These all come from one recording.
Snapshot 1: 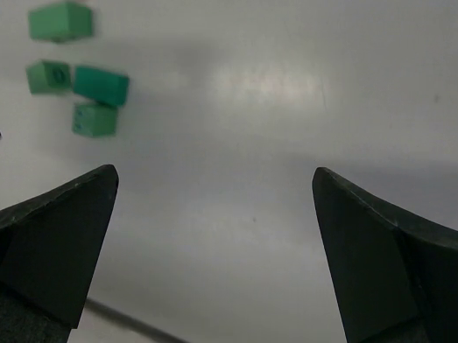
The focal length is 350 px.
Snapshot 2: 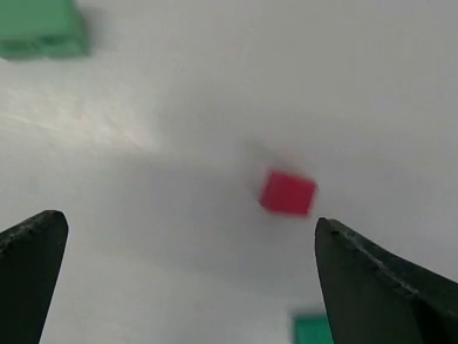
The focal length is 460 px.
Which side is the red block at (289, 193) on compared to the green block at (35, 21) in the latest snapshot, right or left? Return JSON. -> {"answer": "right"}
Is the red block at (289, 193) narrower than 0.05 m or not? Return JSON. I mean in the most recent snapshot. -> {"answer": true}
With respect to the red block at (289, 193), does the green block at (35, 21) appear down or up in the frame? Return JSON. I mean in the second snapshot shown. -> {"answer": "up"}
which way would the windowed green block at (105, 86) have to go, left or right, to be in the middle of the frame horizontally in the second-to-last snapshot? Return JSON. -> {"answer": "right"}
